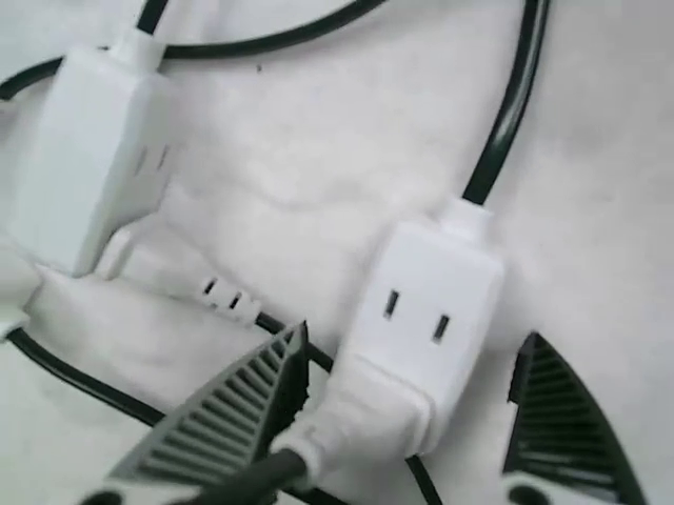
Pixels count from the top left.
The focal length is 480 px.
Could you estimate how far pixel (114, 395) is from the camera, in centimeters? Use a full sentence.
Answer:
The camera is separated from pixel (114, 395) by 15 cm.
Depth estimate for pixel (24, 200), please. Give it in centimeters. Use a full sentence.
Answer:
Pixel (24, 200) has a depth from the camera of 12 cm.
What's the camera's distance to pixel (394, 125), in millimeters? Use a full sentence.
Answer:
Pixel (394, 125) lies at roughly 117 mm from the camera.
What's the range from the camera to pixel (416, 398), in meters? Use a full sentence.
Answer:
The distance from the camera to pixel (416, 398) is 0.11 m.
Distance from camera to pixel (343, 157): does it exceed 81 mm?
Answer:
Yes.
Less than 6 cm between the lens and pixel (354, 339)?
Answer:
No.
